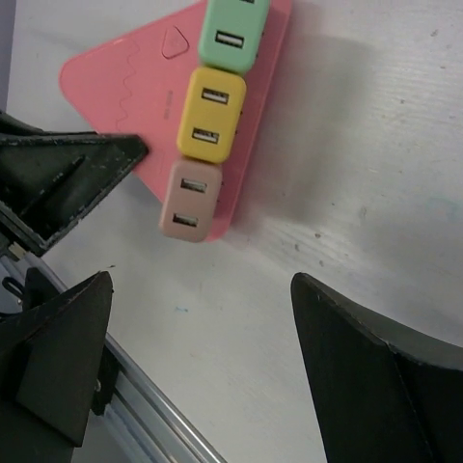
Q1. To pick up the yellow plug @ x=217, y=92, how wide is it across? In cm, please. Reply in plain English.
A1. For the yellow plug @ x=217, y=92, the width is 2.5 cm.

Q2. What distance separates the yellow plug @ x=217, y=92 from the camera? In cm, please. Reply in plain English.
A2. The yellow plug @ x=217, y=92 appears at a camera distance of 16.8 cm.

